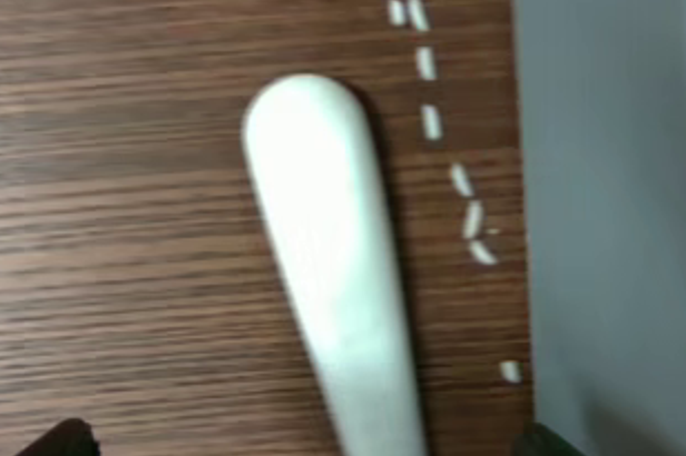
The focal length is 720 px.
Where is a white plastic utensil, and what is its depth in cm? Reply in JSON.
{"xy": [312, 161], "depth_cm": 13.1}
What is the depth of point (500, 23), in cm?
13.5
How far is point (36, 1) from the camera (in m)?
0.14
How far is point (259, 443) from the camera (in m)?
0.14
